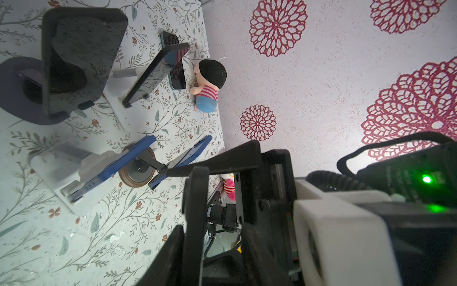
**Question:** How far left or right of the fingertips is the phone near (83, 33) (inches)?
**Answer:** About 4.3 inches to the left.

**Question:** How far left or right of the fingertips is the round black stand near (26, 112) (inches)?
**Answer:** About 10.0 inches to the left.

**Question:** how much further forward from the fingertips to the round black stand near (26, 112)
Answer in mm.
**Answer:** About 151 millimeters along the axis.

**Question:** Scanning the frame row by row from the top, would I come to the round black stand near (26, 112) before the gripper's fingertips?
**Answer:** Yes.

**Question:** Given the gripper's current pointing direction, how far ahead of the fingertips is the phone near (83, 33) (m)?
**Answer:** Looks like 0.099 meters.

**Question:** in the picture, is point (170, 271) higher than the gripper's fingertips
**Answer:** No.

